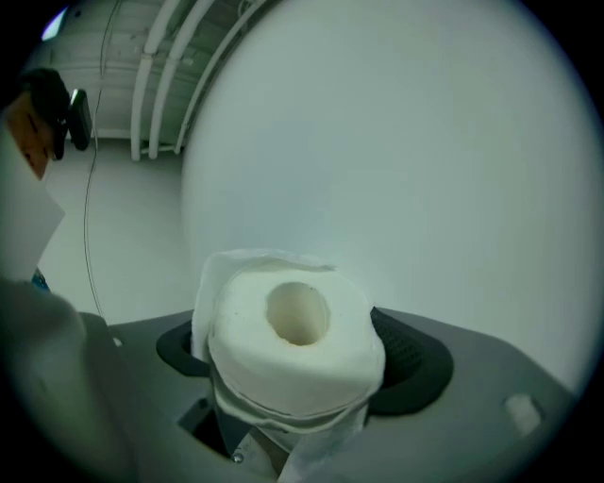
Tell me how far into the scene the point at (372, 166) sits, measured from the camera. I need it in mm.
Looks like 124 millimeters.

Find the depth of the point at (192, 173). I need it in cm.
Maybe 64.4 centimeters.

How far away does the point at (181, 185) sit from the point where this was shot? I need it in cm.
About 100.7 centimeters from the camera.

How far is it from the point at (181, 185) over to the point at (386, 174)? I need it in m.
approx 1.509 meters

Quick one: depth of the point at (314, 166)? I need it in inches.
Maybe 6.6 inches.

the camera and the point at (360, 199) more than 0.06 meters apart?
yes

